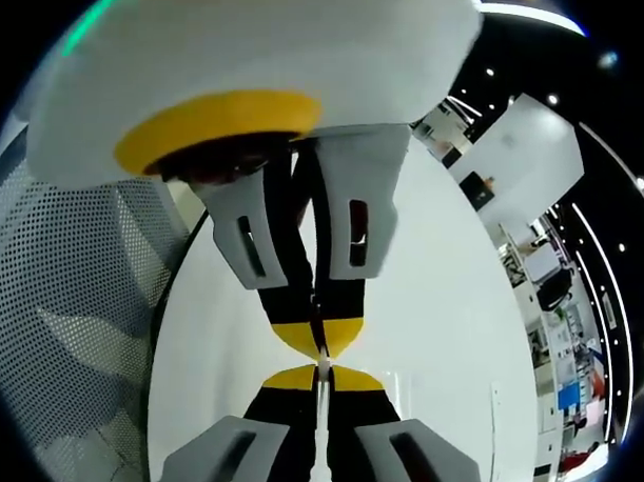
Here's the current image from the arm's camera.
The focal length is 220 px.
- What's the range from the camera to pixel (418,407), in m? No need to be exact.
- Approximately 0.21 m.
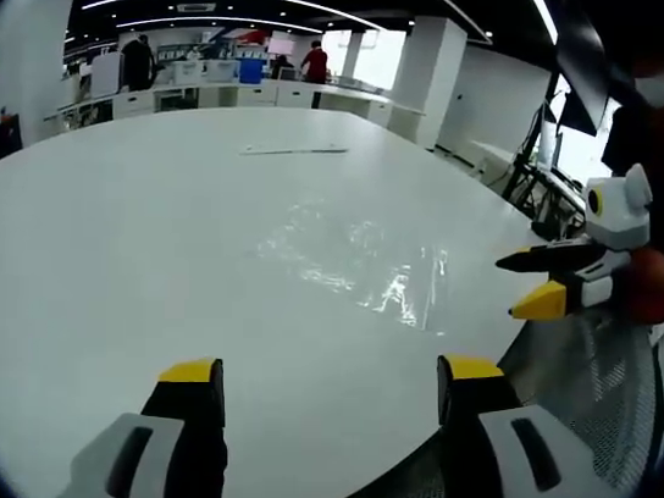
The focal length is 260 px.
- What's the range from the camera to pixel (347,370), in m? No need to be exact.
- Approximately 0.21 m.
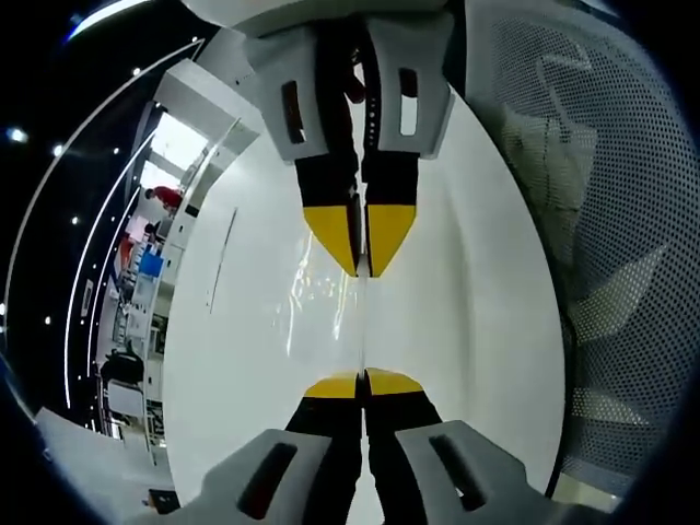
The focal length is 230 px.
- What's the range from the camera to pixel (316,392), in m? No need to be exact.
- Approximately 0.08 m.
